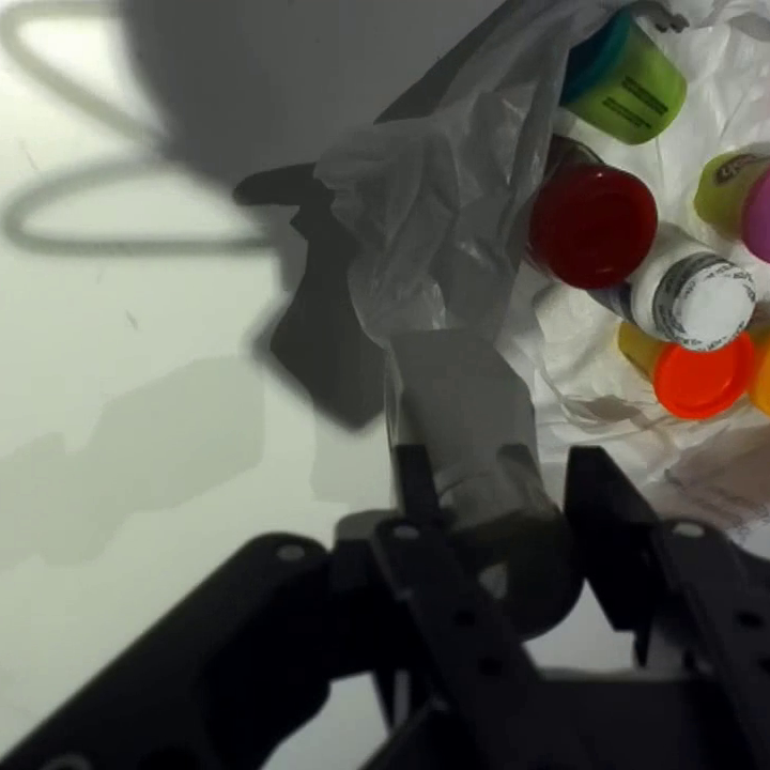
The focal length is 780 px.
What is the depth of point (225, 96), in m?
0.338
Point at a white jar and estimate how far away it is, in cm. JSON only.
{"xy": [704, 303], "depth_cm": 33.2}
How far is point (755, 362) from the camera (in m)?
0.393
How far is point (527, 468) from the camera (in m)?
0.182
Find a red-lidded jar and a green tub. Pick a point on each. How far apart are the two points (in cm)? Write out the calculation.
Red-lidded jar: pixel (594, 226), depth ≈ 28.0 cm
Green tub: pixel (635, 96), depth ≈ 33.5 cm
Gap across the image ≈ 7.5 cm
Depth gap = 33.5 − 28.0 = 5.5 cm
Distance = √(gap across the image² + depth gap²) = √(7.5² + 5.5²) = 9.3 cm
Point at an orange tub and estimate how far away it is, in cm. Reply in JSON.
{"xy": [704, 378], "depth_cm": 38.5}
